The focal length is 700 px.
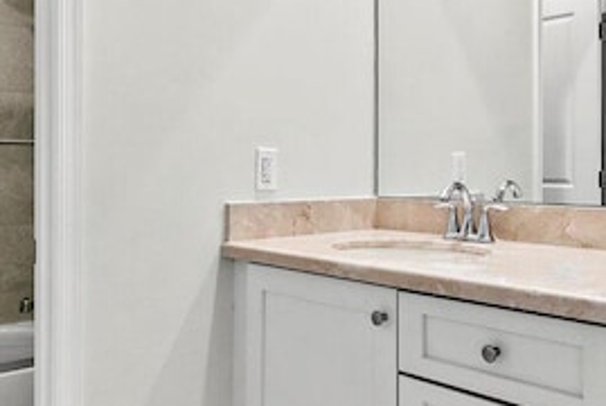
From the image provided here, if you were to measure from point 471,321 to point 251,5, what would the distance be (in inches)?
39.8

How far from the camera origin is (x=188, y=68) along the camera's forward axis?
5.45 ft

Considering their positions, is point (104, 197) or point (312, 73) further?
point (312, 73)

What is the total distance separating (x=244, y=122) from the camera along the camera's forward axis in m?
1.77

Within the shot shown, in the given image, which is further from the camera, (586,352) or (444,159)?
(444,159)

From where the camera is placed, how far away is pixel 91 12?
4.92 feet

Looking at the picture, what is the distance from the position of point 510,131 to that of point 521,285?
0.84m

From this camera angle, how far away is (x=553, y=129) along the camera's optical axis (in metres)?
1.73

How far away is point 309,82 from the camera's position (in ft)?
6.29

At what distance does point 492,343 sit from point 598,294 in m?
0.20

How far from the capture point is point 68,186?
4.85ft

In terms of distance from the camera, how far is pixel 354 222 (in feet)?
6.65

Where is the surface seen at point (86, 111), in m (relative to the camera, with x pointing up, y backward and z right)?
(0.20, -1.50, -0.45)

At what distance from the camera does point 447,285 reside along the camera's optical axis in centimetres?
120

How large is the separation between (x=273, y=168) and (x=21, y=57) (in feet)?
5.62

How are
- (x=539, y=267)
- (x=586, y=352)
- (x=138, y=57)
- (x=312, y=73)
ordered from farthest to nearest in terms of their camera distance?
1. (x=312, y=73)
2. (x=138, y=57)
3. (x=539, y=267)
4. (x=586, y=352)

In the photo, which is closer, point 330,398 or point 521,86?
point 330,398

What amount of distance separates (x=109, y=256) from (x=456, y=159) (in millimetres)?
980

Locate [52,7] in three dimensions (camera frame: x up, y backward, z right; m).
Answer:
(0.40, -1.45, -0.51)

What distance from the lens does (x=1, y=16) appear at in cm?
296

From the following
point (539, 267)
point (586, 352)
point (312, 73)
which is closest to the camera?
point (586, 352)

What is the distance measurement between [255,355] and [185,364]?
0.54ft

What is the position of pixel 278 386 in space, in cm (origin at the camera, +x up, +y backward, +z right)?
(-42, -162, -5)
